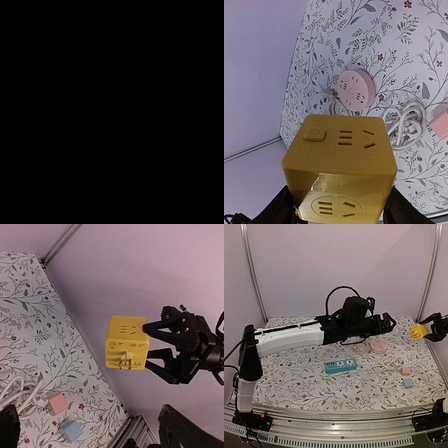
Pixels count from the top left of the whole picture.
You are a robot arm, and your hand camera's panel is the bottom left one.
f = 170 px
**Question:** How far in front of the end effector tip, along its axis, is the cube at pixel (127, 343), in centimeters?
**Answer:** 13.3

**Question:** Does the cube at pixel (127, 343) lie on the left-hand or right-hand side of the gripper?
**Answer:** right

